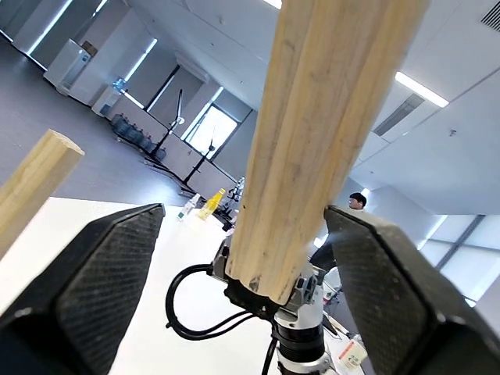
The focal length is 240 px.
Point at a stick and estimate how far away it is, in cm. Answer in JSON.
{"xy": [339, 48], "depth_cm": 7.6}
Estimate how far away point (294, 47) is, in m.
0.081
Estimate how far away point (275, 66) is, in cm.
8.5
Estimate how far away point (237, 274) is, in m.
0.129
